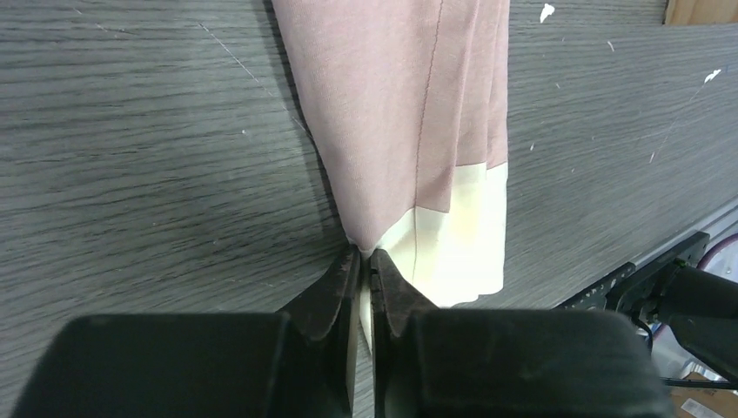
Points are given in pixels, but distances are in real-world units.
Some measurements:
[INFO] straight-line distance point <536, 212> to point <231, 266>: 0.173 metres
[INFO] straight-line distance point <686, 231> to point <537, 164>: 0.317 metres
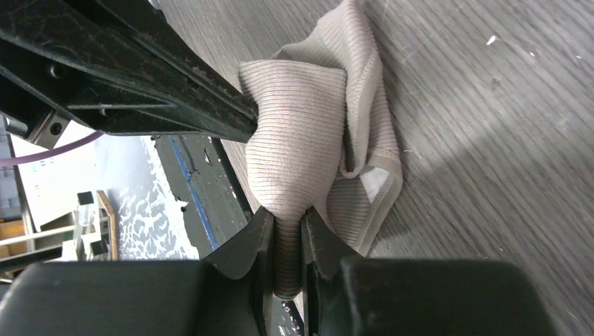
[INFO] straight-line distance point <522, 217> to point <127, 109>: 0.171 metres
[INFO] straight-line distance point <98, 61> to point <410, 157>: 0.122 metres
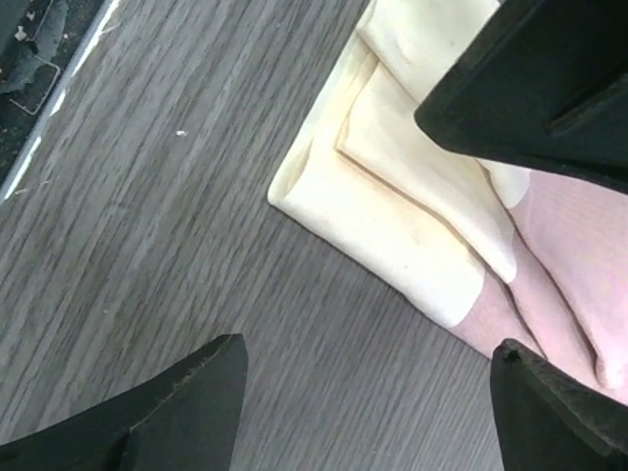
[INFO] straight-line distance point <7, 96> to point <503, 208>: 0.136 metres
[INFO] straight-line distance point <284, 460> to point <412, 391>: 0.049 metres
